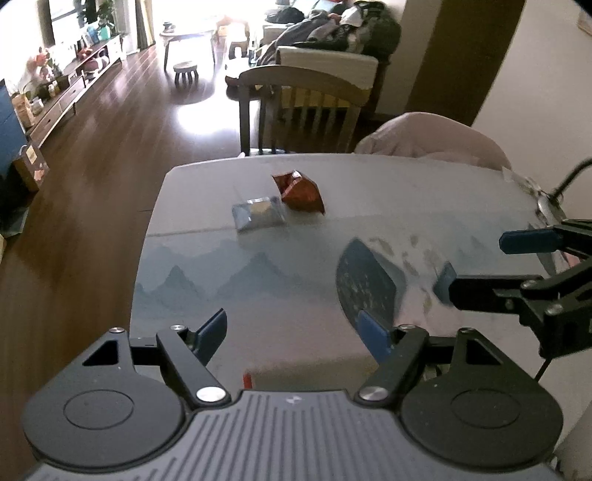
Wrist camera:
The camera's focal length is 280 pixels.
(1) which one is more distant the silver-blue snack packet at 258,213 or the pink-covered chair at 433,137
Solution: The pink-covered chair.
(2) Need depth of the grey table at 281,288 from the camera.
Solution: 40.2 cm.
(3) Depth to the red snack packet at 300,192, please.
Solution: 44.5 cm.
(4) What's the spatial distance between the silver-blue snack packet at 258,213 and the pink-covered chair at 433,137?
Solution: 66.8 cm.
